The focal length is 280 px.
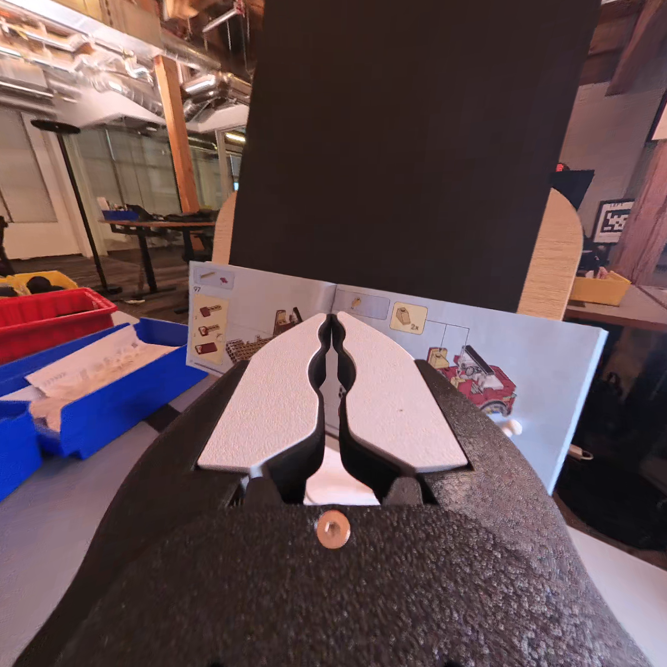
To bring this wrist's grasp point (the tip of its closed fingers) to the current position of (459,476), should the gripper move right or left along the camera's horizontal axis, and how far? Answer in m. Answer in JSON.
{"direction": "right", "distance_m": 0.028}

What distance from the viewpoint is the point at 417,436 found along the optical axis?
70 millimetres

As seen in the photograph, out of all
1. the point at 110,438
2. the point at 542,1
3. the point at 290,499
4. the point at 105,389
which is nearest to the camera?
the point at 542,1

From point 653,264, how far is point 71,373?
2.708 metres

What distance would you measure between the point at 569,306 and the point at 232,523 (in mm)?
1468

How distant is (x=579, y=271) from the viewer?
1291 mm

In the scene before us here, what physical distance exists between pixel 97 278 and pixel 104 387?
16.290ft

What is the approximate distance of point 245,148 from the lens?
299 mm

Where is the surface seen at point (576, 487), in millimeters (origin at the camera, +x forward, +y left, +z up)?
(1188, -1033, -654)

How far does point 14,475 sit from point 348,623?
1.778ft

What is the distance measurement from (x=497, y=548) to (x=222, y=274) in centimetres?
32.1

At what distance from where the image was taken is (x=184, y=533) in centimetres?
4.9

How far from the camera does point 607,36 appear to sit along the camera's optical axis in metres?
3.408

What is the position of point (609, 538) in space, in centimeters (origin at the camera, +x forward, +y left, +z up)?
(104.1, -102.7, -76.2)

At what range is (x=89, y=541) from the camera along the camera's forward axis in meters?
0.312

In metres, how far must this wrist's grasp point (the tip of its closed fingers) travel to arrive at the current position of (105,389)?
0.435

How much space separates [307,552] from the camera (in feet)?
0.153

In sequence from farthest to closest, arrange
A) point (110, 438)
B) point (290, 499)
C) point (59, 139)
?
1. point (59, 139)
2. point (110, 438)
3. point (290, 499)

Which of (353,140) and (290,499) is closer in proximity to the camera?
(353,140)

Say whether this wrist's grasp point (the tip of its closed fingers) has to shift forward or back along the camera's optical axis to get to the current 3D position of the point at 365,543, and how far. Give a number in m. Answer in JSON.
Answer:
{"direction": "back", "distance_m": 0.097}

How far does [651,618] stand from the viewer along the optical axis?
0.262 meters

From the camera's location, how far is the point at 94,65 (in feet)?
11.886

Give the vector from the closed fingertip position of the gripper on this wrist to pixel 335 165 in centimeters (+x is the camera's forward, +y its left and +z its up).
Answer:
(10.6, -0.2, 14.2)

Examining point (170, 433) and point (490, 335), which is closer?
point (170, 433)

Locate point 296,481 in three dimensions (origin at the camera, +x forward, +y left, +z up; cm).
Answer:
(7.3, 1.0, -3.9)

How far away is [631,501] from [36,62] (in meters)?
7.140
